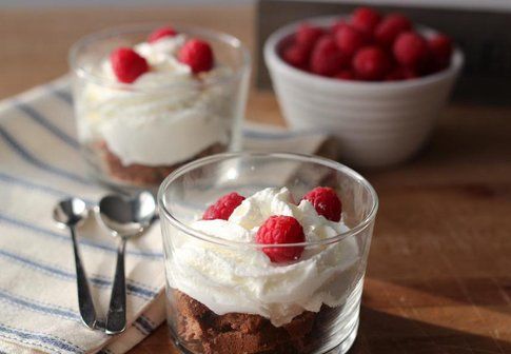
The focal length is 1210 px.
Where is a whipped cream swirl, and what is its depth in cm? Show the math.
Position in the image: (257, 270)
Opposite edges: (166, 263), (358, 261)
Size in pixels = √((358 − 166)² + (263 − 261)²) = 192 px
Physical size ≈ 7.8 cm
Depth = focal length × physical size / size in pixels = 1210 × 7.8 / 192 = 49.2 cm
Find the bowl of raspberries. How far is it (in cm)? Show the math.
Position in the image: (364, 81)
Opposite edges: (264, 60), (448, 96)
Size in pixels = √((448 − 264)² + (96 − 60)²) = 187 px
Physical size ≈ 10.1 cm
Depth = focal length × physical size / size in pixels = 1210 × 10.1 / 187 = 65.4 cm
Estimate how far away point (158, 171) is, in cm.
62.6
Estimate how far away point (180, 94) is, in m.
0.610
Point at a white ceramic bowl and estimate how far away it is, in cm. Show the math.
Position in the image: (361, 105)
Opposite edges: (273, 84), (433, 122)
Size in pixels = √((433 − 273)² + (122 − 84)²) = 164 px
Physical size ≈ 8.9 cm
Depth = focal length × physical size / size in pixels = 1210 × 8.9 / 164 = 65.7 cm
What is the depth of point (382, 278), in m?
0.566
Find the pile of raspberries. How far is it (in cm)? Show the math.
Position in the image: (368, 47)
Opposite edges: (281, 47), (450, 50)
Size in pixels = √((450 − 281)² + (50 − 47)²) = 169 px
Physical size ≈ 9.1 cm
Depth = focal length × physical size / size in pixels = 1210 × 9.1 / 169 = 65.2 cm
